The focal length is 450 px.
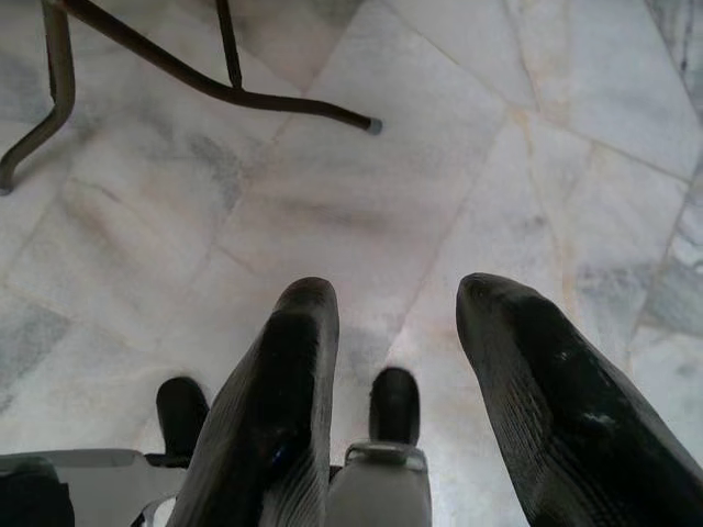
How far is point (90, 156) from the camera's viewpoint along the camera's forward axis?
741 mm

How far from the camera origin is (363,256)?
0.692 m

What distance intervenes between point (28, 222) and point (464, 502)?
80.2cm

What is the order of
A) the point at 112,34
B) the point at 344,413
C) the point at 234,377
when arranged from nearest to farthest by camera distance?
the point at 234,377 → the point at 112,34 → the point at 344,413

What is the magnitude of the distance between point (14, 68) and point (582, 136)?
3.286 ft

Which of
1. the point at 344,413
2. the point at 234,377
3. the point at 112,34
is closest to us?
the point at 234,377

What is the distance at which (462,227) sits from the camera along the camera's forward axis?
700 millimetres

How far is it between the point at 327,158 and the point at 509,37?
1.286 feet

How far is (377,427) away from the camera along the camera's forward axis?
615 mm

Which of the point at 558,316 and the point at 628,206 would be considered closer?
the point at 558,316

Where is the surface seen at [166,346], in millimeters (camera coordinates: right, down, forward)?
(-282, 129, 672)

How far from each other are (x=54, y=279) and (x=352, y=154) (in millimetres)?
514

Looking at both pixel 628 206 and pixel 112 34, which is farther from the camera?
pixel 628 206

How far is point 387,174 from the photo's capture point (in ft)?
2.357

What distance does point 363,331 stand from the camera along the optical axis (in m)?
0.670

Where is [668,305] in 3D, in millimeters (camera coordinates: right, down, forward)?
(494, 69, 688)

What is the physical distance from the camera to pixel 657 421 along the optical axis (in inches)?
2.47

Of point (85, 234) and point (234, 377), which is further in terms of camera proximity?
point (85, 234)

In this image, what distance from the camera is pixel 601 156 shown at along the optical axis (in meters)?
0.731

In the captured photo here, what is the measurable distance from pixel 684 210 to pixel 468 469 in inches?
21.29

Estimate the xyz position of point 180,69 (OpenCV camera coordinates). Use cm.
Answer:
(-20.5, -23.0, 52.9)

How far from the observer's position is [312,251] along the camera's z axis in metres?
0.695

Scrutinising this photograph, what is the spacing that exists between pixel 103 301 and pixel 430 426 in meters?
0.533
